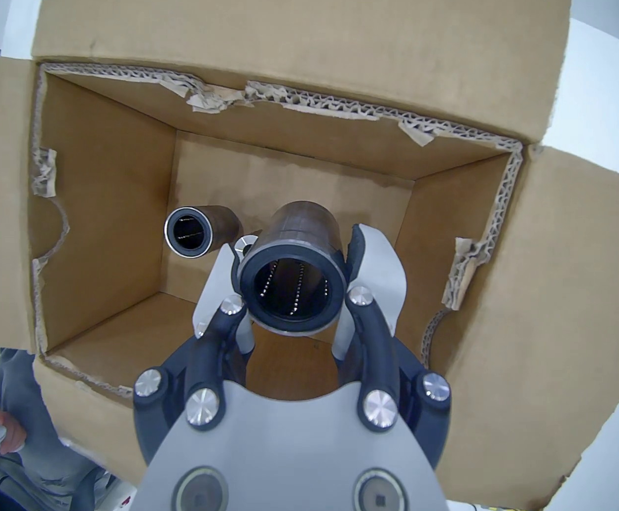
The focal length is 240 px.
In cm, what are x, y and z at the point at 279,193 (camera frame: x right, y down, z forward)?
(-3.8, -7.2, 27.3)

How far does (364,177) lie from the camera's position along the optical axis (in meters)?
0.259

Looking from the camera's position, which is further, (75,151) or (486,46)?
(75,151)

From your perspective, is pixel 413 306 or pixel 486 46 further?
pixel 413 306

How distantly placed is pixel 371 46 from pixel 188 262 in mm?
298

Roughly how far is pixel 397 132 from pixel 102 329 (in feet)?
1.024

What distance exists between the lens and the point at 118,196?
0.704 ft

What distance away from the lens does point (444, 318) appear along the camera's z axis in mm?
148

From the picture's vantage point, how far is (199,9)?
0.102 m

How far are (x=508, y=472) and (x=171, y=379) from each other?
0.228 meters

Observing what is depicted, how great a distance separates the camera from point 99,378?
17.6 centimetres

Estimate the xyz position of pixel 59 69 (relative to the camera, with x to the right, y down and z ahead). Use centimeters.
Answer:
(-16.1, -11.9, 12.2)

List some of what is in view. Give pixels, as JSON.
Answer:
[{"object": "dark metal cylinder bearing", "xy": [295, 270]}]

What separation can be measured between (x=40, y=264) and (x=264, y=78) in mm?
213

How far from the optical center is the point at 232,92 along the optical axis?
0.125m

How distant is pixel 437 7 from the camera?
0.305ft

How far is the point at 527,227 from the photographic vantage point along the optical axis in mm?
115

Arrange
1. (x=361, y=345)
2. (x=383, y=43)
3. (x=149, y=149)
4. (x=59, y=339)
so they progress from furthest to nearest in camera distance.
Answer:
(x=149, y=149)
(x=59, y=339)
(x=383, y=43)
(x=361, y=345)
